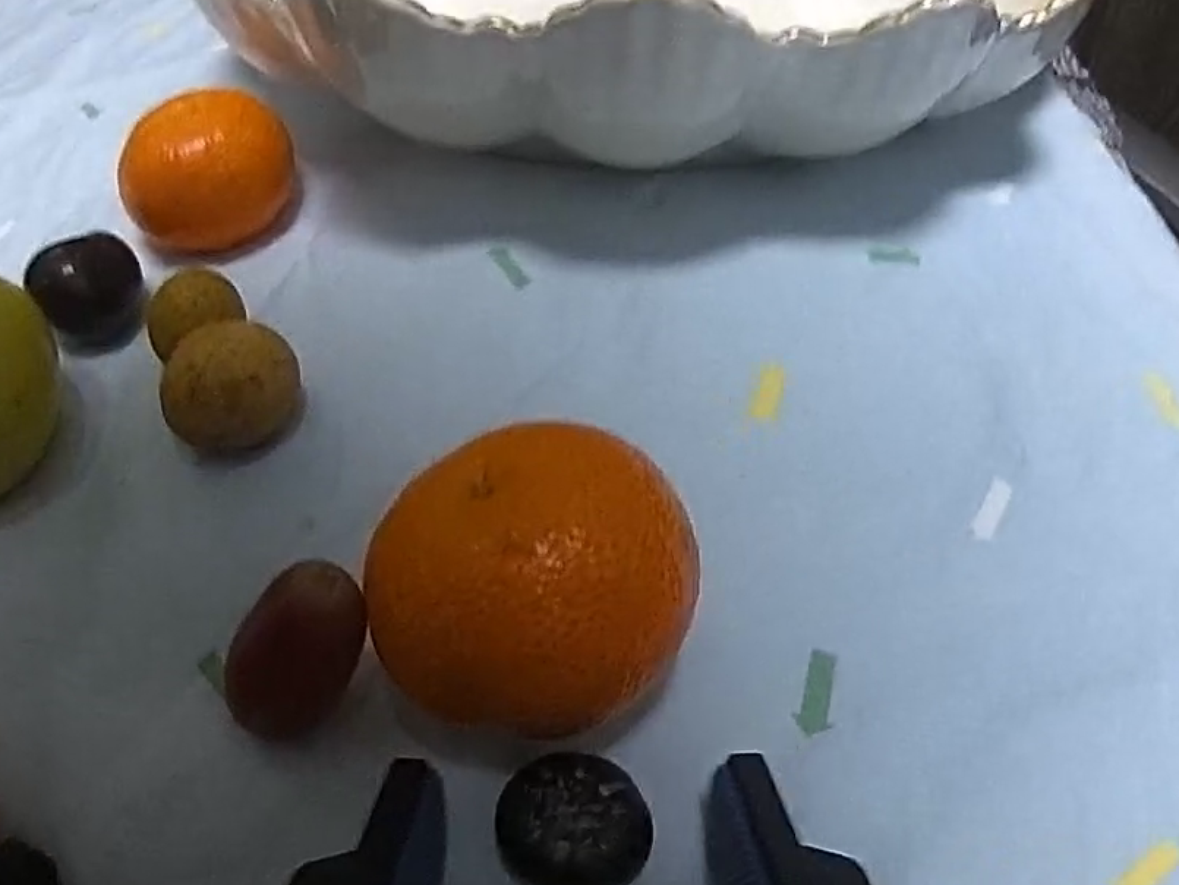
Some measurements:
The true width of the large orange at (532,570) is 0.045m.
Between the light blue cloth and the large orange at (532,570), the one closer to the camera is the large orange.
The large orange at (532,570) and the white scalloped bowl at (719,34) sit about 0.105m from each other.
